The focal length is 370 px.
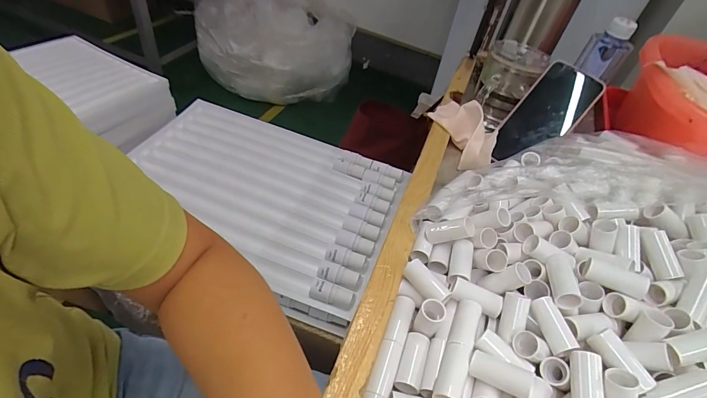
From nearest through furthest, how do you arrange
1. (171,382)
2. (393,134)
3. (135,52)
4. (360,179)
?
1. (171,382)
2. (360,179)
3. (393,134)
4. (135,52)

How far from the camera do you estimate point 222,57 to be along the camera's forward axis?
59.48 inches

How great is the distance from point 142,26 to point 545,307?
175.1 cm

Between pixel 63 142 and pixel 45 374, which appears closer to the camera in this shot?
pixel 63 142

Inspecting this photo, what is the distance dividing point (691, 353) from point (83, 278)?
17.00 inches

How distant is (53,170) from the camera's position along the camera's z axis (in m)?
0.194

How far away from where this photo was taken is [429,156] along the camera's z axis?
0.482 metres

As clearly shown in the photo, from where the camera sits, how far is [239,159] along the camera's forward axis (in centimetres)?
65.0

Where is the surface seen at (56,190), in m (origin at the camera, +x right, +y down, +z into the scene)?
(-0.156, -0.004, 0.194)

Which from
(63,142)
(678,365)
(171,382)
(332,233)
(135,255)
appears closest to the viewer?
(63,142)

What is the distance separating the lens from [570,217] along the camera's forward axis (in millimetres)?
380

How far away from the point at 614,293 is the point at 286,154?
52.5 cm

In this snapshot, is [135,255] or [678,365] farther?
[678,365]

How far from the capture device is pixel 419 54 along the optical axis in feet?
5.621

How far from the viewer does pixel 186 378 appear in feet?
1.305

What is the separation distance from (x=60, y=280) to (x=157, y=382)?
0.731ft

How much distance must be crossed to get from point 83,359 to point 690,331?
52.4cm

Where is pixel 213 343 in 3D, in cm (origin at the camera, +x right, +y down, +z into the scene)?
(-8.4, 8.8, 22.3)

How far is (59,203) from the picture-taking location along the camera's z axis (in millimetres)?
195

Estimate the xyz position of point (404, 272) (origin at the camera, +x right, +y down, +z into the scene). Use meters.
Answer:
(0.049, 0.070, 0.355)

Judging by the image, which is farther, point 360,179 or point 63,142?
point 360,179

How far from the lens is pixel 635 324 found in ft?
1.025

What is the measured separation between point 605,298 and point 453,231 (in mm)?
142
